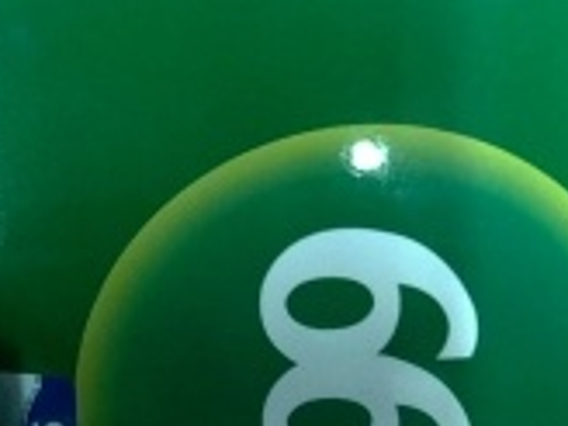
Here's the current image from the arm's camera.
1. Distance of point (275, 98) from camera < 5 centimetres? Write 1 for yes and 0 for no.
0
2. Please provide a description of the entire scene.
A glossy green surface fills most of the view and bears a large circular design with a yellow-green rim. Inside the circle are pale printed characters, turned sideways and cut off by the bottom edge of the photo, and a bright reflection shines near the top of the circle. A small area of blue and silvery grey is visible in the lower left corner.
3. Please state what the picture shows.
The picture shows a close view of a shiny green surface printed with a round, yellow-green-edged design containing pale sideways characters.
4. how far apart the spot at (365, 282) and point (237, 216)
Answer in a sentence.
The spot at (365, 282) and point (237, 216) sit about 1.4 centimetres from each other.
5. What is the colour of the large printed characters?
White or pale grey
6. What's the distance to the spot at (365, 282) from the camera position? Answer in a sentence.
In camera coordinates, the spot at (365, 282) has a depth of 7.2 centimetres.
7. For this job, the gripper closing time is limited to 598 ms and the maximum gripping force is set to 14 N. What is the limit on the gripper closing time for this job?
598 ms
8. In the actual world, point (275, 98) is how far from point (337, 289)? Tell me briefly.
Straight-line distance, point (275, 98) to point (337, 289): 1.9 centimetres.
